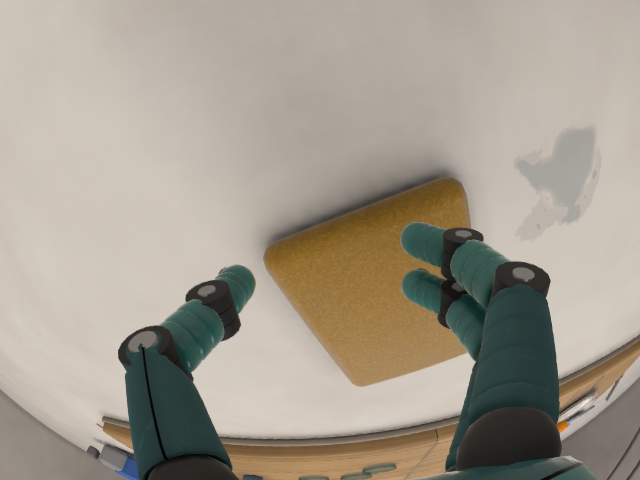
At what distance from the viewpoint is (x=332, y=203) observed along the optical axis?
222mm

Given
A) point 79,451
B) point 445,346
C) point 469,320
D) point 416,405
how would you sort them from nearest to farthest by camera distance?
point 469,320 → point 445,346 → point 416,405 → point 79,451

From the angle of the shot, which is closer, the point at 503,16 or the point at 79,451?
the point at 503,16

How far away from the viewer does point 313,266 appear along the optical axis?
0.714 feet

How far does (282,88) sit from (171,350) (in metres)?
0.167

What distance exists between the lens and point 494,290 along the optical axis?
71 millimetres

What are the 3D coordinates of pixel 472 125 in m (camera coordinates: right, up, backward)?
(0.116, 0.087, -0.187)

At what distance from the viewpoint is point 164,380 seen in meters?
0.061

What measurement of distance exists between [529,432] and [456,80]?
210mm

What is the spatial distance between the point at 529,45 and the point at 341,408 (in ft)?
1.761

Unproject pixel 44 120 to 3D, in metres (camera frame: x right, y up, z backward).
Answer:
(-0.248, 0.108, -0.159)

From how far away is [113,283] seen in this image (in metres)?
0.264

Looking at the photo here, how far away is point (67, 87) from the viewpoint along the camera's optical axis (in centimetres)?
14.9

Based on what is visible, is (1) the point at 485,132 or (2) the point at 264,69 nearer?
(2) the point at 264,69

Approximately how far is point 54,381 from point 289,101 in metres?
0.863

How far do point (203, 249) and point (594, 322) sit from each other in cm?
67.4

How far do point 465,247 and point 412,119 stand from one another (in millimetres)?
131

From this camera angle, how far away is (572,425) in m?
1.215

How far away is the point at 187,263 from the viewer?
0.822 ft

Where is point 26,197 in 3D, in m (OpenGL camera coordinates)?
(-0.322, 0.047, -0.197)

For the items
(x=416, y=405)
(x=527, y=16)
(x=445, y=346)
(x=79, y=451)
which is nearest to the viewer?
(x=527, y=16)

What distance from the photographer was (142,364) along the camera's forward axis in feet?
0.212

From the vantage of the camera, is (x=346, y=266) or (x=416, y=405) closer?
(x=346, y=266)
